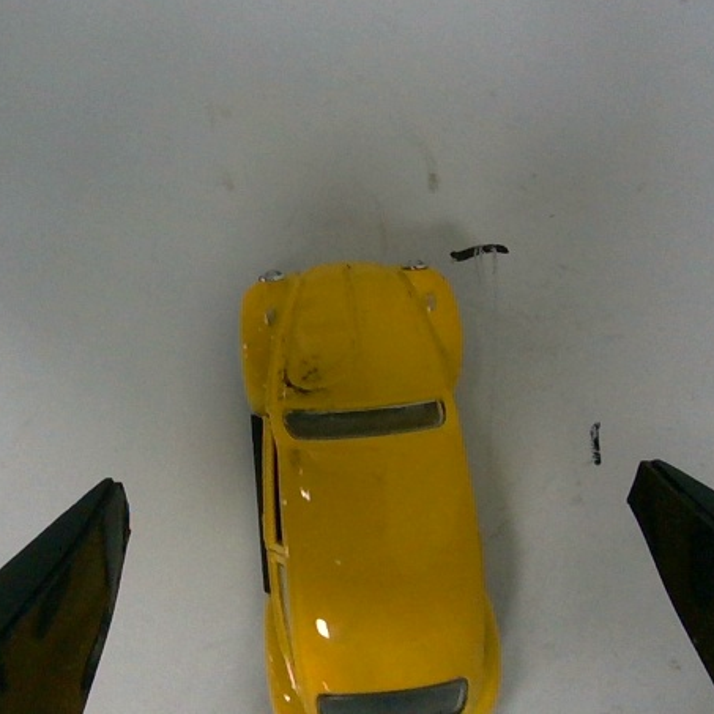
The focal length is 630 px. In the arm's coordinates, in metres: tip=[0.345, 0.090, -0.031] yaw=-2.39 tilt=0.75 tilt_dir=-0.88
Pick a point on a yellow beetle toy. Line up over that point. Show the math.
Yellow beetle toy: at (364, 478)
Spot straight below the gripper: (345, 484)
Gap right in the picture ≈ 0.004 m
Gap up in the picture ≈ 0.001 m
Picture right, in the arm's axes = (cos(yaw), sin(yaw)) = (cos(-2.39), sin(-2.39)) = (-0.731, -0.683)
Picture up, in the arm's axes = (-sin(yaw), cos(yaw)) = (0.683, -0.731)
Move = gap right × picture right + gap up × picture up = 0.004 × (-0.731, -0.683) + 0.001 × (0.683, -0.731) = (-0.002, -0.003) m
New position = tip + move = (0.345, 0.090) + (-0.002, -0.003) = (0.343, 0.087) m
Length of the move = √((-0.002)² + (-0.003)²) = 0.004 m
Lined up before moving (within 0.02 m)? 0.004 < 0.02, so yes
